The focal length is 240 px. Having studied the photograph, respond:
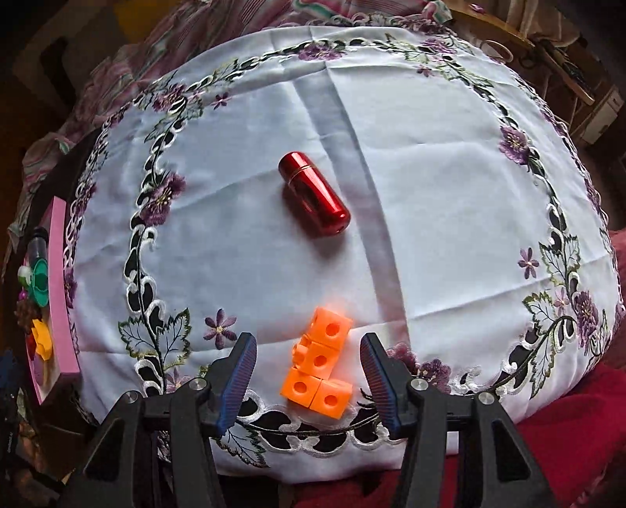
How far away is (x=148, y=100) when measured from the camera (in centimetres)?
26.2

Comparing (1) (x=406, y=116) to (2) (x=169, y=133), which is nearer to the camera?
(1) (x=406, y=116)

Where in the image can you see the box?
(59,292)

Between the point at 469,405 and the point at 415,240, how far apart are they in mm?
126

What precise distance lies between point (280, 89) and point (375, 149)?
14.3cm

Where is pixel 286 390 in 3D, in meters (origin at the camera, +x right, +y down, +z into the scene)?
(-0.013, 0.070, 0.132)

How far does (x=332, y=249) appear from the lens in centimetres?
17.1

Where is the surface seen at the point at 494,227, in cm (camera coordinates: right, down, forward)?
(16.0, -3.9, 15.7)

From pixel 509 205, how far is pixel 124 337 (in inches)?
15.13

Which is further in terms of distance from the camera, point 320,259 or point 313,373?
point 320,259

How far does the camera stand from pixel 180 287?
0.180m

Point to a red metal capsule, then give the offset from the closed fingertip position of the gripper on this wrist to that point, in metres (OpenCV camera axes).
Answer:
(313,193), offset (0.003, -0.092, 0.030)

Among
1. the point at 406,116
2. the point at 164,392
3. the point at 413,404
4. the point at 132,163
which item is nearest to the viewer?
the point at 413,404

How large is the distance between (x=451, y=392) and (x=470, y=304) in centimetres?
6.6

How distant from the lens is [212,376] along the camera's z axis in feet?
0.267

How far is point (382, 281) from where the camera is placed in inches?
6.30

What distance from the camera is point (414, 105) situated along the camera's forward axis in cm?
19.2

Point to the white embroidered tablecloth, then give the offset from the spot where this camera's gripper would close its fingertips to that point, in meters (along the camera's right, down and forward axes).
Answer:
[430,195], offset (0.099, -0.099, 0.041)

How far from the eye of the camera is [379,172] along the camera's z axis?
179mm

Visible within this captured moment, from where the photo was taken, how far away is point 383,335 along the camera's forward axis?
0.151 meters
